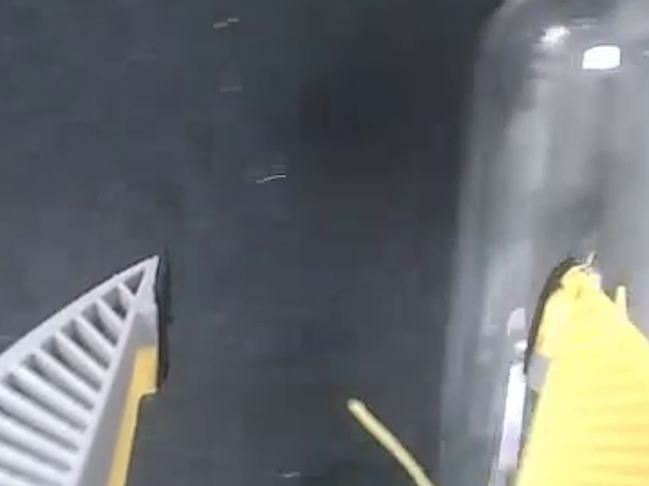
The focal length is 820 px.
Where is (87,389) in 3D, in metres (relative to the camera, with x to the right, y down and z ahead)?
(-0.029, 0.018, 0.101)

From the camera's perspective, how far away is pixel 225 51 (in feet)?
0.52

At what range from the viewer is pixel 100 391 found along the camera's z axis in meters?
0.10

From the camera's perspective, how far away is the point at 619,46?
0.14 m

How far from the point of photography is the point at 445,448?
0.18 m

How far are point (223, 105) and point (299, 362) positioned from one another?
5.6 cm

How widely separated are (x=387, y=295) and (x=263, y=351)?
29 millimetres

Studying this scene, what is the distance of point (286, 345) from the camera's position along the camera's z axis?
17.5 cm

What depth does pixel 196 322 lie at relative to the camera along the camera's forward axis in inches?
6.81

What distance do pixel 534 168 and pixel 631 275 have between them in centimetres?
2.6

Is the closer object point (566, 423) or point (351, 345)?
point (566, 423)

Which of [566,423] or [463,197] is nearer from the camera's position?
[566,423]

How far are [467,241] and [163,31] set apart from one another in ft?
0.24

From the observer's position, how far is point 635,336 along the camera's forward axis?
0.384ft

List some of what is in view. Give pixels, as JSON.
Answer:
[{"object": "bottle", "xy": [606, 163]}]

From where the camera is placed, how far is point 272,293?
0.17 metres

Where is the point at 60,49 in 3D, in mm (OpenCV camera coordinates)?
(-52, -38, 157)

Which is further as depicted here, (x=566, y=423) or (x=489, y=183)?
(x=489, y=183)
